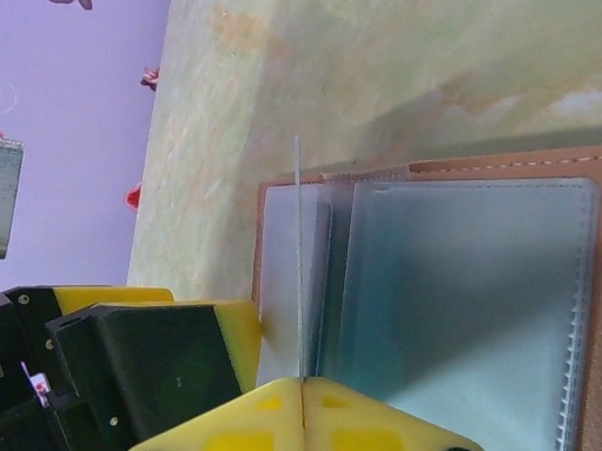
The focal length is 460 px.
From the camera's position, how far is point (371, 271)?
0.418 ft

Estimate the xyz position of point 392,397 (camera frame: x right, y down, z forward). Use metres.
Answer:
(0.023, 0.043, 0.114)

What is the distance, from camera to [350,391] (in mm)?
84

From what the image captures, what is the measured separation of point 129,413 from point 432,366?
86 mm

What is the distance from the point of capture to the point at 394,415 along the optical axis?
74mm

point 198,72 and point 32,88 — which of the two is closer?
point 198,72

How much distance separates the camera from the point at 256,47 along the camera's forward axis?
10.33 inches

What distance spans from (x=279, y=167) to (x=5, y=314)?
126 millimetres

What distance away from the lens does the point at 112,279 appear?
61.3 cm

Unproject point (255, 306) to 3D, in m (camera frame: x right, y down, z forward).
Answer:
(-0.018, 0.032, 0.183)

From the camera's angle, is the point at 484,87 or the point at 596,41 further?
the point at 484,87

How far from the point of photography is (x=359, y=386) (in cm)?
12.7

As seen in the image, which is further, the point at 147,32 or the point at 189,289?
the point at 147,32

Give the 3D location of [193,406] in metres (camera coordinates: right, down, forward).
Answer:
(-0.032, 0.055, 0.138)

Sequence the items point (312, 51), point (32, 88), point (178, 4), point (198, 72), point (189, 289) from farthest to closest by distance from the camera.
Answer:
1. point (32, 88)
2. point (178, 4)
3. point (198, 72)
4. point (189, 289)
5. point (312, 51)

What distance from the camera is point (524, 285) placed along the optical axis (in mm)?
86

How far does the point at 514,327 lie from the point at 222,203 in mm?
208

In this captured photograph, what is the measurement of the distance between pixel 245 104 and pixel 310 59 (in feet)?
0.245

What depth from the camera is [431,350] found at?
104 mm

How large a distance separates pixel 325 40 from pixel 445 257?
0.121 meters

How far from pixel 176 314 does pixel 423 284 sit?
75mm

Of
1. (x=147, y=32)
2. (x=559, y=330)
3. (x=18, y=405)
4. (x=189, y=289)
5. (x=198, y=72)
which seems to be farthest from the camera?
(x=147, y=32)

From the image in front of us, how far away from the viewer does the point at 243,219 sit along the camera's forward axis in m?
0.239
